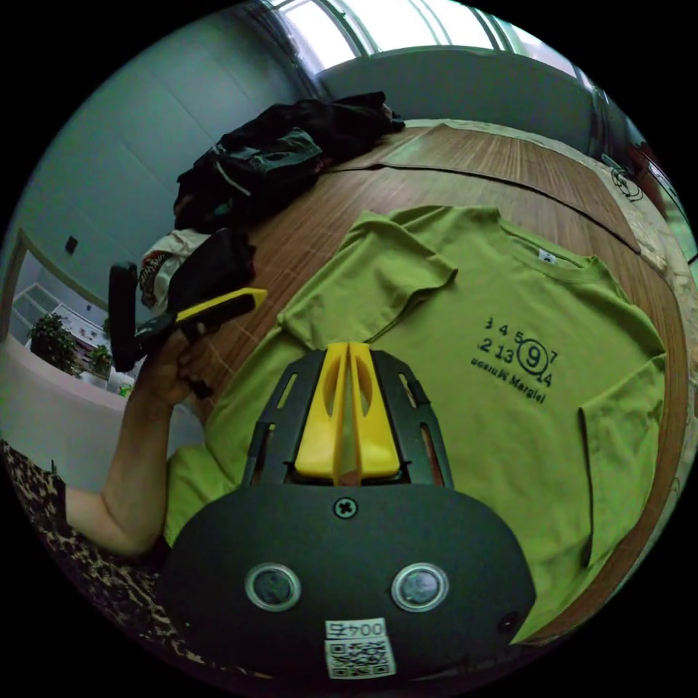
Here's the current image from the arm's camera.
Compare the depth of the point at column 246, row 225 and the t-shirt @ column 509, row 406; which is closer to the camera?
The t-shirt @ column 509, row 406
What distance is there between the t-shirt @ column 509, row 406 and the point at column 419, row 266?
About 20.5 cm
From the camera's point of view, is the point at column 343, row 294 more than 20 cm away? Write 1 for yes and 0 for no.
1
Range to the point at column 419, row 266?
About 25.3 cm
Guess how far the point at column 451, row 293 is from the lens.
About 22.2 cm
